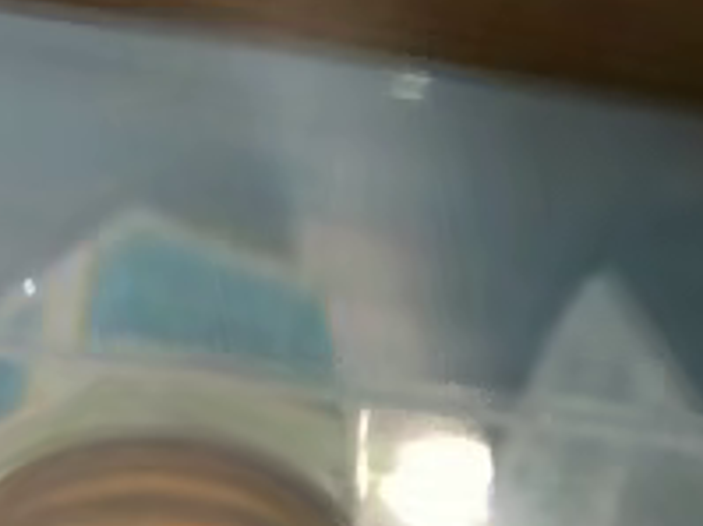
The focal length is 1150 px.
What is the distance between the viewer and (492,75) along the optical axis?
0.133m

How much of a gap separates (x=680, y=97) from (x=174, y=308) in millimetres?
61

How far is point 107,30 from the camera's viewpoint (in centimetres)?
12.3

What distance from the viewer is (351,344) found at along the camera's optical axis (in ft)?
0.476

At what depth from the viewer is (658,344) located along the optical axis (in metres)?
0.151

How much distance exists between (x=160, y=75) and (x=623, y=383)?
7.0 cm

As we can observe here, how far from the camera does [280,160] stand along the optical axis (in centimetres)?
13.4

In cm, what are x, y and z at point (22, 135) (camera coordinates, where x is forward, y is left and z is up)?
(12.8, 3.8, 1.5)

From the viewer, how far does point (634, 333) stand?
5.91 inches

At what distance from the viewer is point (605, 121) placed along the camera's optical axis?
5.36 inches

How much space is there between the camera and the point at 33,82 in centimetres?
12.5

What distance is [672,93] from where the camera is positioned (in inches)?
5.40

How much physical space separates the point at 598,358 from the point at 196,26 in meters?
0.065

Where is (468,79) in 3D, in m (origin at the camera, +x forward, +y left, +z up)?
(0.132, -0.012, 0.020)

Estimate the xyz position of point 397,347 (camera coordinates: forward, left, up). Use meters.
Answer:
(0.146, -0.005, -0.011)
